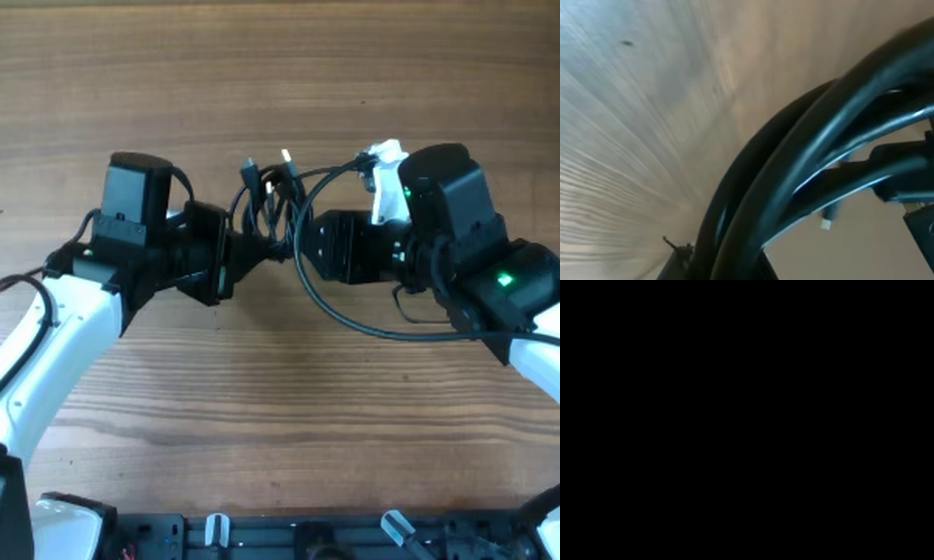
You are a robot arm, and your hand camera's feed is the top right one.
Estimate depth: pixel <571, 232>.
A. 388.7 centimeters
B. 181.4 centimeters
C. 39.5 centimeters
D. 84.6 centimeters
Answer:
C
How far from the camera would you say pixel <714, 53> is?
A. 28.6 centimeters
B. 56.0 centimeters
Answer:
A
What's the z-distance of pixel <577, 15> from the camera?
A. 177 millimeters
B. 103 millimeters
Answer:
A
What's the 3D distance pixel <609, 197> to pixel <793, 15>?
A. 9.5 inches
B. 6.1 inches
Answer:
A
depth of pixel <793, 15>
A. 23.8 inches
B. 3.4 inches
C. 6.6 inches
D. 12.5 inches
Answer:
D
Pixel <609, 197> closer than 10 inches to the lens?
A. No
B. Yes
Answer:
A
